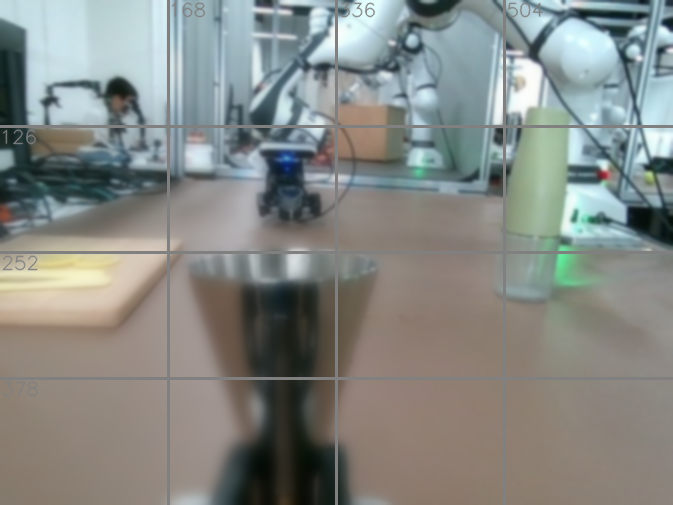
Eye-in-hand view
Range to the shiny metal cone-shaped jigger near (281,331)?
11.3 cm.
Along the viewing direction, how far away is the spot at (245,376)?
12.0 cm.
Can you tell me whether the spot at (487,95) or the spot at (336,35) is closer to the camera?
The spot at (336,35).
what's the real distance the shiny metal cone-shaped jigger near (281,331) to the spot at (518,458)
29.0 cm.
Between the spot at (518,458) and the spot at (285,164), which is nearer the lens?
The spot at (518,458).
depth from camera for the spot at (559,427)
39.0 cm.
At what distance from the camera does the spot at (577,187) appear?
109.5 cm.
